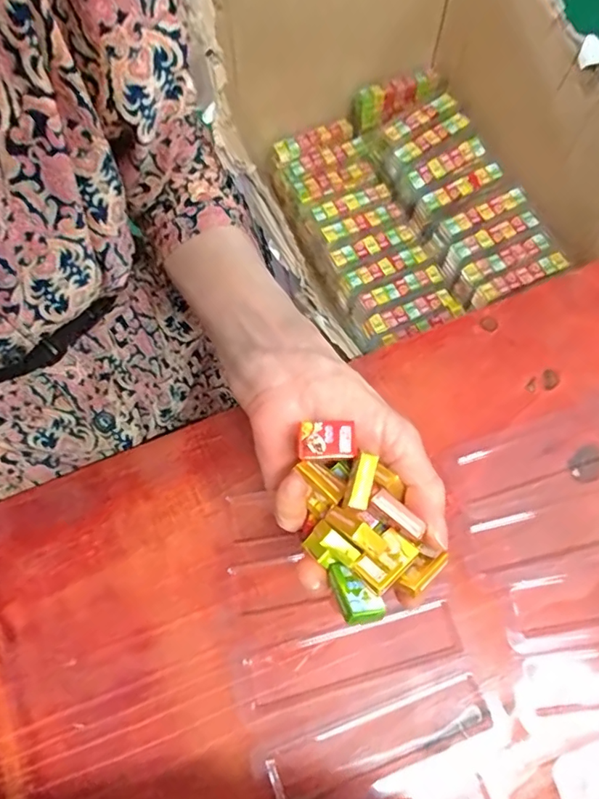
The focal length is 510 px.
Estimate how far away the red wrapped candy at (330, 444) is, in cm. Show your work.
Opposite edges: (297, 441), (355, 441)
Real span ≈ 2.5 cm
Span in the image = 355 - 297 = 58 px
Depth = focal length · real span / span in the image = 510 · 2.5 / 58 = 22.0 cm
